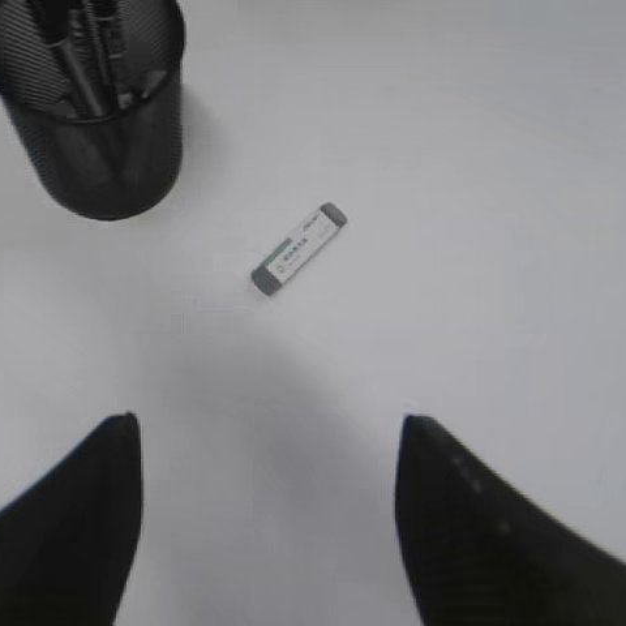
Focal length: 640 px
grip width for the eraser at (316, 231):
1.6 centimetres.
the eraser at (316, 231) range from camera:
31.8 centimetres.
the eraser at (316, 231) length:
5.7 centimetres.
